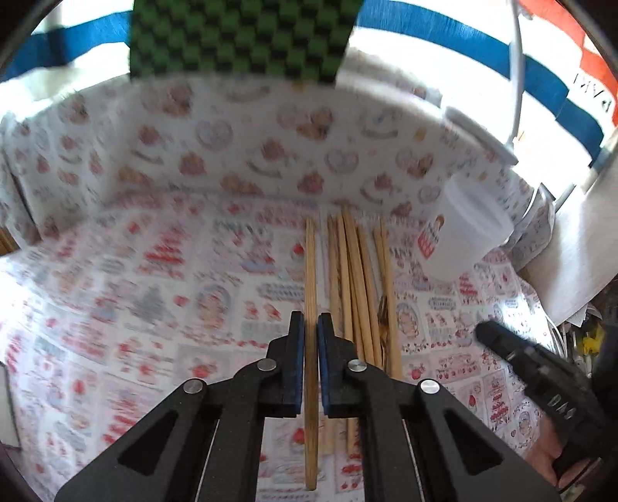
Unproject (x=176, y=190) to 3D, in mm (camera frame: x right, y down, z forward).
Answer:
(-148, -76, 232)

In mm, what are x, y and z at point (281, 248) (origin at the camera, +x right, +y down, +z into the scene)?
(-24, -9, 225)

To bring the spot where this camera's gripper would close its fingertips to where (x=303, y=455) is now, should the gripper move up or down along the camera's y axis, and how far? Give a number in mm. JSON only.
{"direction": "down", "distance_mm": 99}

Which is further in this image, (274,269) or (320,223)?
(320,223)

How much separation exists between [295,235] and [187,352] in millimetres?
149

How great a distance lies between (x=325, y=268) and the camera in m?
0.222

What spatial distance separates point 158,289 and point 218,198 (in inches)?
4.74

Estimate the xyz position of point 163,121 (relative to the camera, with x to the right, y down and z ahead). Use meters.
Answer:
(-0.134, -0.128, 0.165)

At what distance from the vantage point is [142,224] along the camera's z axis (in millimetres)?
200

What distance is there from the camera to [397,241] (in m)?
0.274

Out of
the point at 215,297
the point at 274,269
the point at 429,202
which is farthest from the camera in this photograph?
the point at 429,202

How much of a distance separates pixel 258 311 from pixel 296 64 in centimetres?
19.1

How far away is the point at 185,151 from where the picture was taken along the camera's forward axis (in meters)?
0.197

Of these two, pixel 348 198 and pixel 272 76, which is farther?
pixel 348 198

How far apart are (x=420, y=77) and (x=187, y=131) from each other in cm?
30.7

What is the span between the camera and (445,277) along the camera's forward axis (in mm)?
245

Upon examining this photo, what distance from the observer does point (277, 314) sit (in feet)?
0.600

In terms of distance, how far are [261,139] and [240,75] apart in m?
0.068

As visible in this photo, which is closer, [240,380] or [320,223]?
[240,380]

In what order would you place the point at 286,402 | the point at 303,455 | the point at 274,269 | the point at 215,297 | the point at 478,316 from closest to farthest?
the point at 286,402
the point at 303,455
the point at 215,297
the point at 274,269
the point at 478,316

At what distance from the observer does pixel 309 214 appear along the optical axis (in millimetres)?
261

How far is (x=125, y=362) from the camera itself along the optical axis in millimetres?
124

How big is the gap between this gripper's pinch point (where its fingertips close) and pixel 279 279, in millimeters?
78

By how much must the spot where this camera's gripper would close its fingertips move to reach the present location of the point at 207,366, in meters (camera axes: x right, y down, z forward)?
(-0.070, 0.042, 0.013)

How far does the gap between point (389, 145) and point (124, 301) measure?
28.7 cm

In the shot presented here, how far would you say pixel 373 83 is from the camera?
21.1 centimetres

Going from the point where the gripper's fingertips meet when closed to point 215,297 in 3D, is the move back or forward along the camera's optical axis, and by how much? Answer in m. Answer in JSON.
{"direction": "forward", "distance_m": 0.047}
